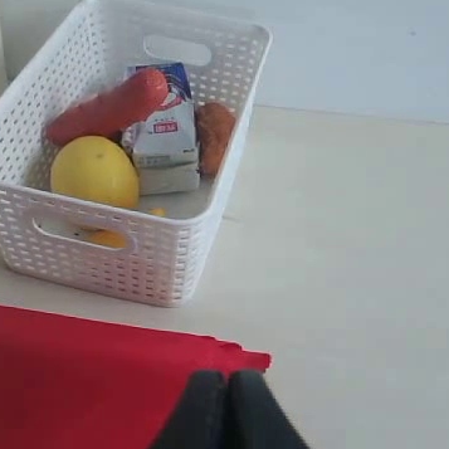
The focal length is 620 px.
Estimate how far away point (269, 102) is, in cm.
53.9
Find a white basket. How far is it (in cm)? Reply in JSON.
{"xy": [5, 157], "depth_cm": 38.6}
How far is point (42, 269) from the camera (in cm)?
39.0
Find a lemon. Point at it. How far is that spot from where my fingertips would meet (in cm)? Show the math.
Where the fingertips would meet: pixel (231, 418), depth ~ 12.0 cm
Lemon: pixel (92, 170), depth ~ 38.9 cm
Forward = object depth - fingertip depth = 38.9 - 12.0 = 26.9 cm
Right of the fingertips ~ -8.3 cm
Down from the fingertips ~ -8.0 cm
Straight-line distance = sqrt(forward**2 + right**2 + down**2) = sqrt(26.9**2 + (-8.3)**2 + (-8.0)**2) = 29.3 cm
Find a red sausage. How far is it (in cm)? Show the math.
Pixel: (112, 111)
Edge pixels: (99, 95), (119, 131)
Span in pixels = sqrt((119 - 99)**2 + (131 - 95)**2) = 41 px
True span ~ 2.7 cm
Depth = focal length * true span / span in pixels = 620 * 2.7 / 41 = 40.8 cm
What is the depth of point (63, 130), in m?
0.424
